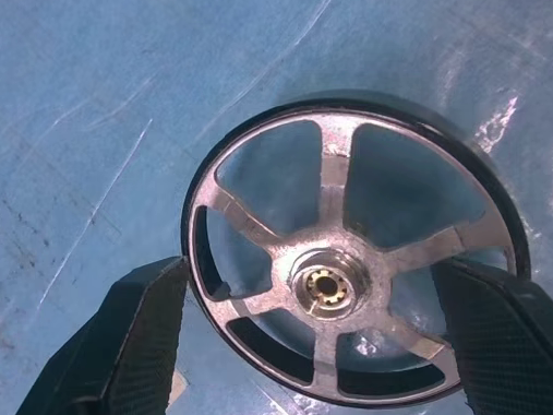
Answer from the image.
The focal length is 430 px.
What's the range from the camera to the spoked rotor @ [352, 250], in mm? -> Estimated at 101 mm.
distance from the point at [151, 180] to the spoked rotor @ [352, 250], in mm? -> roughly 71 mm
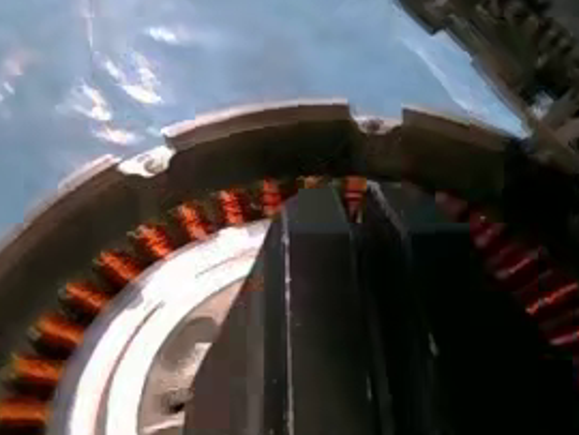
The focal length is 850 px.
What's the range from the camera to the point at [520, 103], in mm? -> Estimated at 87 mm.
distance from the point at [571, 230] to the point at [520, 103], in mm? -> roughly 27 mm
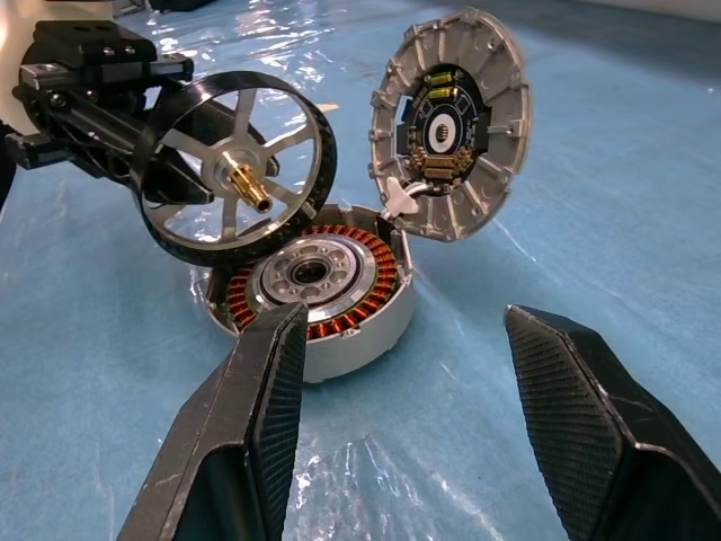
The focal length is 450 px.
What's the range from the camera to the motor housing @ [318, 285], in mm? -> Estimated at 198 mm.
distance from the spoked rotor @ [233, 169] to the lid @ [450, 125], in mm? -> roughly 92 mm
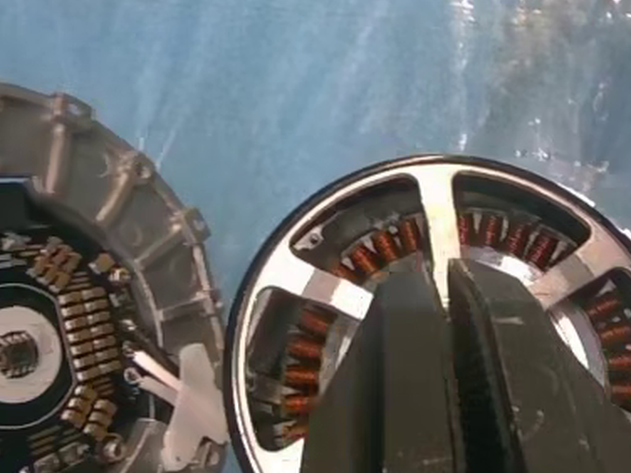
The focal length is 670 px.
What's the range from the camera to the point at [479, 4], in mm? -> Estimated at 194 mm.
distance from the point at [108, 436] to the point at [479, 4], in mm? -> roughly 155 mm
